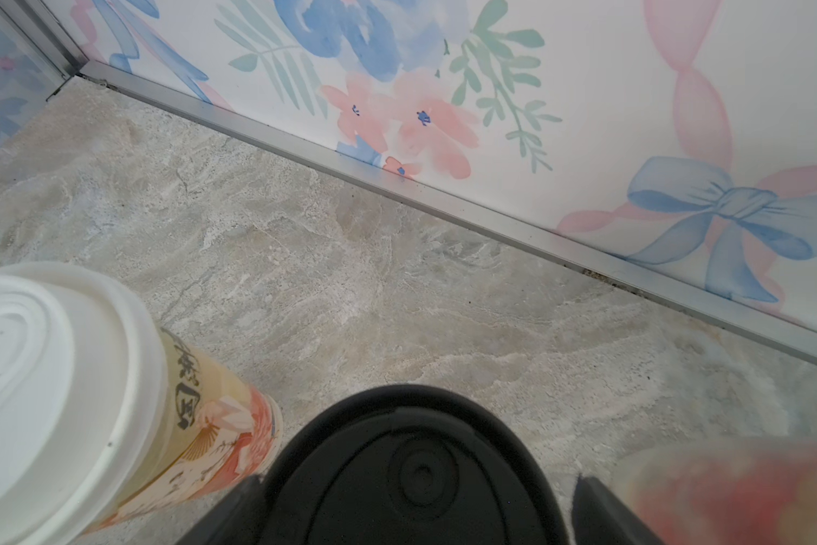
Is this statement true or false: the cream cup located at x=43, y=403 is not to the left of the black lid located at x=414, y=505?
Answer: false
Suppose the picture is mirrored top-to-bottom. Is the cream cup located at x=43, y=403 then to the right or left of the black lid located at x=414, y=505?
Answer: left
